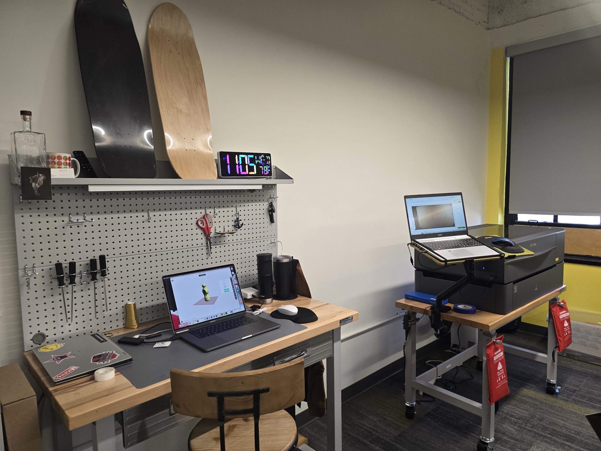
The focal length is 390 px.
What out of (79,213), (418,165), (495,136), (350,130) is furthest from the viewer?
(495,136)

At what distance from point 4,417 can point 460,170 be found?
3654 mm

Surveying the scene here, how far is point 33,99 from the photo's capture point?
1463mm

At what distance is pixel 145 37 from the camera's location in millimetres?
1706

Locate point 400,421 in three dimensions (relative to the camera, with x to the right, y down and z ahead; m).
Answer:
(0.63, 1.22, 2.46)

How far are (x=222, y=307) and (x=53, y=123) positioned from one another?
1.01 metres

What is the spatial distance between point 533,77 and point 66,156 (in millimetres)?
4029

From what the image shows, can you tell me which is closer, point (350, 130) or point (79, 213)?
point (79, 213)

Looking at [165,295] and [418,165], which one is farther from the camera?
[418,165]

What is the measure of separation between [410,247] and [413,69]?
1.42m

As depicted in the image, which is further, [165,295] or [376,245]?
[376,245]

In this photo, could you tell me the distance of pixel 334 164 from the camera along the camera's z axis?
255 cm

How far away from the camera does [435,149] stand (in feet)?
11.1

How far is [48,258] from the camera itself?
4.82 feet

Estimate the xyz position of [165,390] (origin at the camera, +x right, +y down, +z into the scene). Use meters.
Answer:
(-0.42, 0.52, 1.23)

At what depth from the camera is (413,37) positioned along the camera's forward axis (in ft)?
10.1

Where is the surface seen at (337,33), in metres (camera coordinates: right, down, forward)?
(0.23, -1.23, 2.51)

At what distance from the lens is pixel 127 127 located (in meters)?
1.60

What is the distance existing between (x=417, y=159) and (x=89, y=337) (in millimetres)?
2637

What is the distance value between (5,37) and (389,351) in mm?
2912

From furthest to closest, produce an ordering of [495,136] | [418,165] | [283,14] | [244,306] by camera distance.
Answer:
[495,136] > [418,165] > [283,14] > [244,306]

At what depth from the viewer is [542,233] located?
8.84ft

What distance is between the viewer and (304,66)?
234cm
